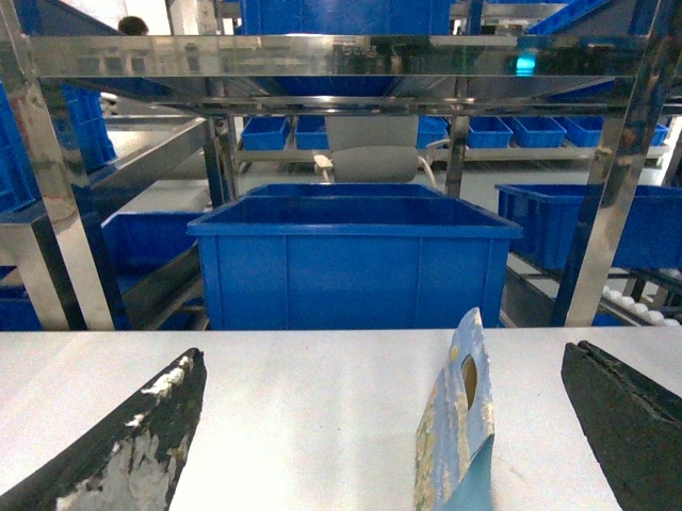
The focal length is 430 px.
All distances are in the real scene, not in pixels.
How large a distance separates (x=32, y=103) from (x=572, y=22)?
0.666m

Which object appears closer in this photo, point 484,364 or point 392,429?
point 484,364

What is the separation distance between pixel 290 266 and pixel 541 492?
39.5cm

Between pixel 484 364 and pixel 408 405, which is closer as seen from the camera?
pixel 484 364

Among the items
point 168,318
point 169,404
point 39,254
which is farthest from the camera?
point 168,318

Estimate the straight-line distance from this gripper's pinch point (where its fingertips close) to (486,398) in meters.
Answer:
0.182

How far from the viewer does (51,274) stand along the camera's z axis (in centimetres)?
53.1

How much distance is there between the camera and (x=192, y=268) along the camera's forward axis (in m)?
0.923

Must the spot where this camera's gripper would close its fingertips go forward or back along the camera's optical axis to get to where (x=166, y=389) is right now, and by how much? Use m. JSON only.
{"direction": "back", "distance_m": 0.019}

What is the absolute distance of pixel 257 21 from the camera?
25.91 inches

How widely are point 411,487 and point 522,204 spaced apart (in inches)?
33.76

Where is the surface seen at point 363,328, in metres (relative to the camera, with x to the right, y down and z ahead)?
(0.017, 0.094, 0.636)

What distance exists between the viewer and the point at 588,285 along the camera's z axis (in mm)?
543

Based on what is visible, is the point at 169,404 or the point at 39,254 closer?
the point at 169,404

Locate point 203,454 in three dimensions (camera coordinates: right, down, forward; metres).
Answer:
(-0.136, 0.174, 0.391)

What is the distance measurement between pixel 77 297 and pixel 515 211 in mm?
971

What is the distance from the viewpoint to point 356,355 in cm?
51.7

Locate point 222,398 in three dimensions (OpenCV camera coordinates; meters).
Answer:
(-0.137, 0.142, 0.453)

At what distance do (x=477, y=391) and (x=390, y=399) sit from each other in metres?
0.194

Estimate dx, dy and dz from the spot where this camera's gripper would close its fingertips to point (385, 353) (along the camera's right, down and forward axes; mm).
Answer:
(31, 85, 418)

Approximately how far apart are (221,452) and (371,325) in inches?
11.64

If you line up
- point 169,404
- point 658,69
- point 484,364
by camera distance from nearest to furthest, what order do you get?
point 169,404
point 484,364
point 658,69

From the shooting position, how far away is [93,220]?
0.516m

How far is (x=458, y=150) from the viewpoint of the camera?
114.9cm

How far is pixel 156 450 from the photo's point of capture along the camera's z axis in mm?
77

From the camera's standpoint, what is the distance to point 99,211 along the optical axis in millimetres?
628

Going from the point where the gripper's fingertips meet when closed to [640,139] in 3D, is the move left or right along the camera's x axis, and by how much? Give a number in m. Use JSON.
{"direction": "right", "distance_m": 0.299}
